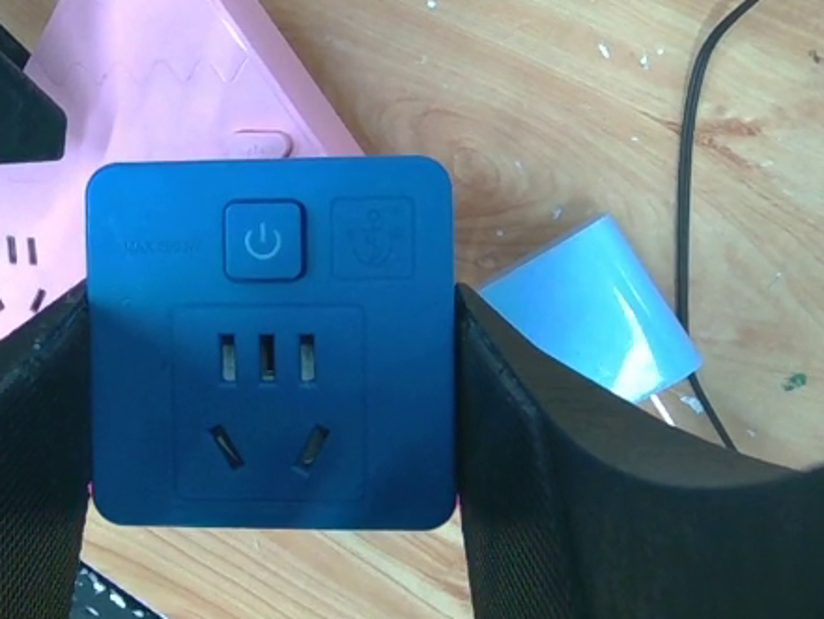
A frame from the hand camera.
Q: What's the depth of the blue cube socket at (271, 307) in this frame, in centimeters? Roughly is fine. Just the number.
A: 12
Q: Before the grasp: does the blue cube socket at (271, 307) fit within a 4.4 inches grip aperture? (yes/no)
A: yes
